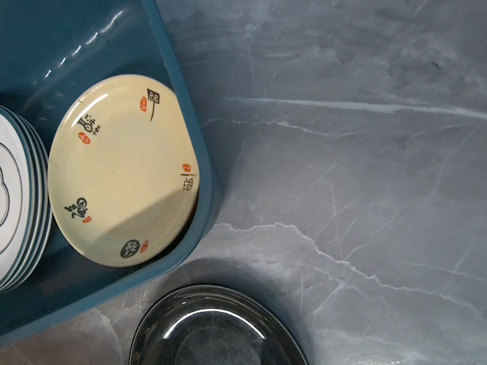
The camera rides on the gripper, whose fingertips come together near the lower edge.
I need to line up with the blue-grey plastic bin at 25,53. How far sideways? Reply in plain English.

Maybe 184 millimeters to the left.

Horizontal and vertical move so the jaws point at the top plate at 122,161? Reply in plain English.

Correction is 81 millimeters to the left and 26 millimeters up.

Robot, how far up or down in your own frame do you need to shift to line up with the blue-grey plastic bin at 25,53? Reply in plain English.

About 109 millimeters up.

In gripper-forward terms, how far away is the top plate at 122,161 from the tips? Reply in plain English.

Roughly 156 millimeters.

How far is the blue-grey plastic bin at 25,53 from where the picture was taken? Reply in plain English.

The depth is 241 millimeters.

